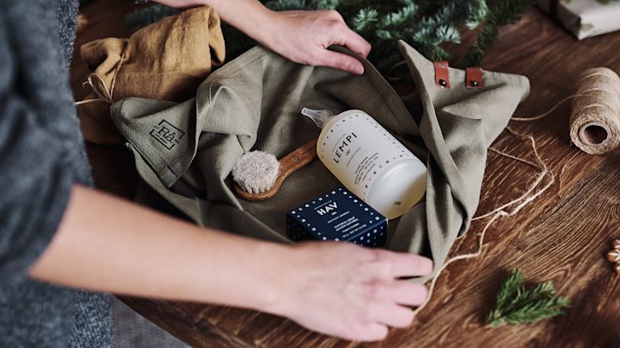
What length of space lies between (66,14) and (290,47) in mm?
300

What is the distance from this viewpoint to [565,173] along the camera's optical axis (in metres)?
0.92

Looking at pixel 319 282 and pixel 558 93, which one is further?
pixel 558 93

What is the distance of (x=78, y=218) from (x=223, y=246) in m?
0.13

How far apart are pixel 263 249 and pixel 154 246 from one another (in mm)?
101

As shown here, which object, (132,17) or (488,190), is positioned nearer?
(488,190)

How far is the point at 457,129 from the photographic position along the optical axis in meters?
0.89

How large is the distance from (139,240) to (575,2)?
915 millimetres

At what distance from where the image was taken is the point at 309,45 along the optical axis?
996 millimetres

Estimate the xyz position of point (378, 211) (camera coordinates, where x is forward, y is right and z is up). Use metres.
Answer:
(0.83, 0.08, -0.04)

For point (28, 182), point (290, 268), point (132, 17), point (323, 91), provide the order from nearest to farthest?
point (28, 182)
point (290, 268)
point (323, 91)
point (132, 17)

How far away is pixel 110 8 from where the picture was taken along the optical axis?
4.49ft

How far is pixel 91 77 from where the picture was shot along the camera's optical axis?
96 cm

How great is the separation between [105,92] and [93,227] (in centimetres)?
42

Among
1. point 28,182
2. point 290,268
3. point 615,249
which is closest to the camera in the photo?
point 28,182

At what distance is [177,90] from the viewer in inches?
37.7

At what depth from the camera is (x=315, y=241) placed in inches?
27.3

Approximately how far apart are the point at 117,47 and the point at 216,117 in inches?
8.8

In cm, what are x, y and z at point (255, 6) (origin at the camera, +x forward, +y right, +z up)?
(101, -8, 24)

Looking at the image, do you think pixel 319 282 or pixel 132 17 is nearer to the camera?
pixel 319 282

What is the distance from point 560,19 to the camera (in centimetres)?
122

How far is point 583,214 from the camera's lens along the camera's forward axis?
861 mm

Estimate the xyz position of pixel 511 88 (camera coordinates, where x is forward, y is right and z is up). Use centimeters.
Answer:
(98, 28, 12)
